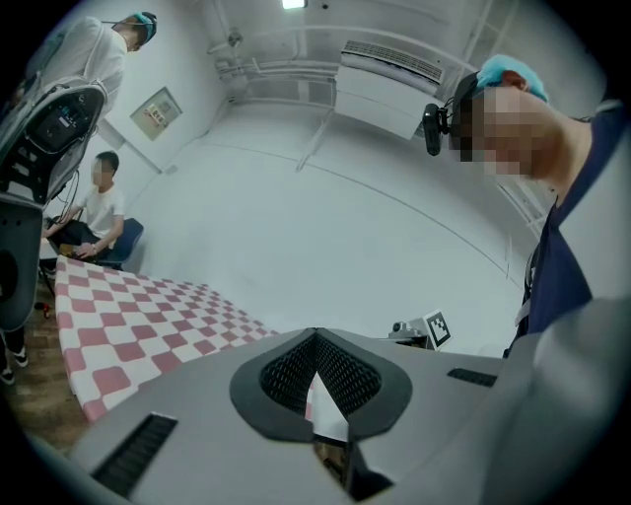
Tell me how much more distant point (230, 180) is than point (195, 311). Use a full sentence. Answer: Taking point (195, 311) as the reference, point (230, 180) is farther away by 66.6 cm.
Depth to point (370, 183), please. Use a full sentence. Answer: Point (370, 183) has a depth from the camera of 120.3 cm.
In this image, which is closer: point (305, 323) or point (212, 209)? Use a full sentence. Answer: Of point (305, 323) and point (212, 209), the camera is closer to point (305, 323).
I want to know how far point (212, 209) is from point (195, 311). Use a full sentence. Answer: Point (212, 209) and point (195, 311) sit about 98.7 cm from each other.
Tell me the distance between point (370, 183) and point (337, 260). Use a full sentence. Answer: The distance from point (370, 183) to point (337, 260) is 75.7 cm.
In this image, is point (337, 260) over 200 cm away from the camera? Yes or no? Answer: No.
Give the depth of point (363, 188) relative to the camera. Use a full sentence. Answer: The photo places point (363, 188) at a depth of 119.3 cm.
